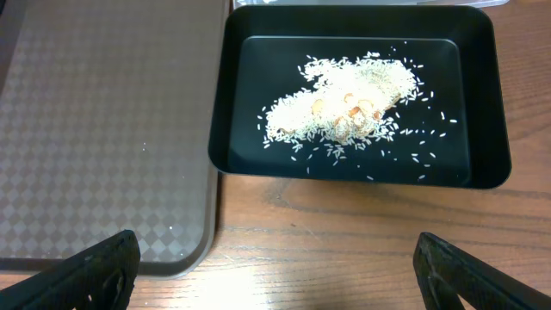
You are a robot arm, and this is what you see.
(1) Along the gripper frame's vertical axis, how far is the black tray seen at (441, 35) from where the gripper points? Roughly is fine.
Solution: It's 6 cm up.
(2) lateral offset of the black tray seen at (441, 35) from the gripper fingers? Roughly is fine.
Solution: Best guess: 19 cm to the right.
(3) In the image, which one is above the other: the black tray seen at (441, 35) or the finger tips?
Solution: The black tray seen at (441, 35) appears above the finger tips in the image.
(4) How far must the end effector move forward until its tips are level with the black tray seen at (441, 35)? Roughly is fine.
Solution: Looks like 27 cm.
